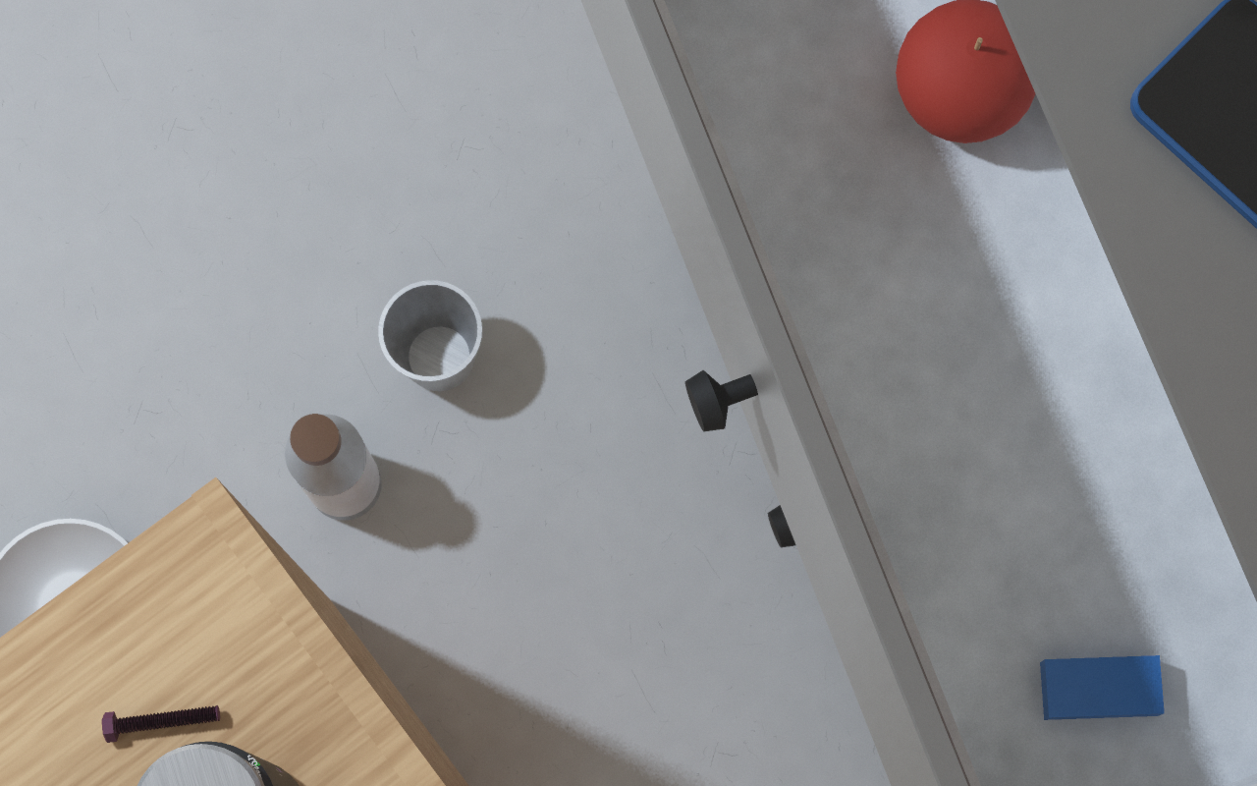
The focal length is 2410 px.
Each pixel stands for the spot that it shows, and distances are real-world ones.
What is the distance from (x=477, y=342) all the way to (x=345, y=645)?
0.388 meters

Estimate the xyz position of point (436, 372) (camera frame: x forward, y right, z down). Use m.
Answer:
(1.639, -0.131, -0.014)

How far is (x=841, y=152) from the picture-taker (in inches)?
45.73

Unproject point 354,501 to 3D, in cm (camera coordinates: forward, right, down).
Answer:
(157.0, -17.9, 7.1)

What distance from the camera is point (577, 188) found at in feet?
5.485

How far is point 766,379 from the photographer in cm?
101.6

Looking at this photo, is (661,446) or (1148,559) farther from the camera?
(661,446)

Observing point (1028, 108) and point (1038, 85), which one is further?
point (1028, 108)

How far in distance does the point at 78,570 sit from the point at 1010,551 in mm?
736

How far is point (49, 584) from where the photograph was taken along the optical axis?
1609mm

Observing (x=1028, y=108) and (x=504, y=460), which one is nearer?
(x=1028, y=108)

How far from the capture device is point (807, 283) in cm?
114.8

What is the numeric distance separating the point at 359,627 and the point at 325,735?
460mm

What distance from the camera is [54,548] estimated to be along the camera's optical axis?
160.7 cm

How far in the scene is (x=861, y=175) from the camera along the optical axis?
45.64 inches

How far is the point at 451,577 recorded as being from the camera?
63.51 inches

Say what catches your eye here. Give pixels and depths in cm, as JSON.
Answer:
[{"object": "cup", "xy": [431, 334], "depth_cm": 164.5}, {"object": "bottle", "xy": [333, 466], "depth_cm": 149.4}]

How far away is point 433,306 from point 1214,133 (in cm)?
72.7
